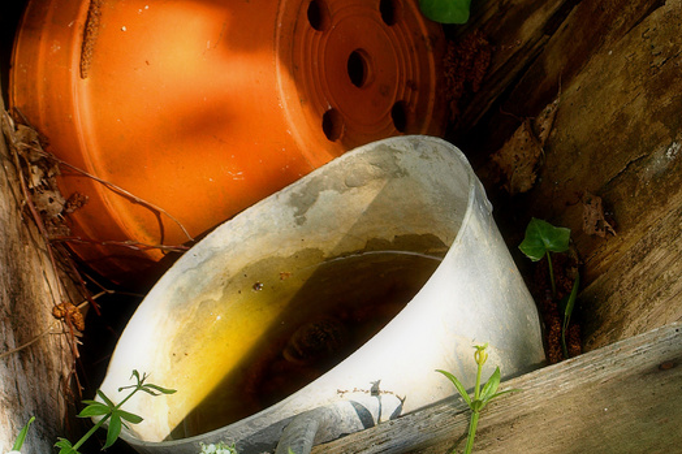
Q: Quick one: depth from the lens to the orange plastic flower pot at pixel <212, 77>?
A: 57.4 cm
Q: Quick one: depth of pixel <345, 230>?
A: 56.5 cm
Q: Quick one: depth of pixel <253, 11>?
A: 57.8 cm
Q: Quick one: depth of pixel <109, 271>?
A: 62.5 cm
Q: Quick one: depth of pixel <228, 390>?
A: 56.3 cm
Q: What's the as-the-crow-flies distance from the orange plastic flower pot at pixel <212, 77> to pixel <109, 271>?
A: 13.2 cm
